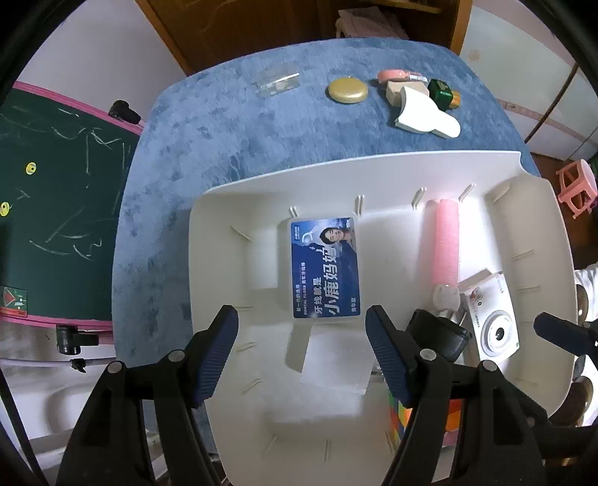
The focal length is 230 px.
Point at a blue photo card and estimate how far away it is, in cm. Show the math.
Pixel: (322, 245)
Endpoints: (321, 219), (327, 317)
Size in pixels = √((327 − 321)² + (317 − 219)²) = 98 px
Actual size ≈ 7.4 cm
Depth = focal length × actual size ÷ size in pixels = 230 × 7.4 ÷ 98 = 17.4 cm
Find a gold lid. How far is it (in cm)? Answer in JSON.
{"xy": [343, 90], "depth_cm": 23.5}
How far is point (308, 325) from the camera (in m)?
0.193
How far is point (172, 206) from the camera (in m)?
0.251
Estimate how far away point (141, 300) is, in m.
0.230
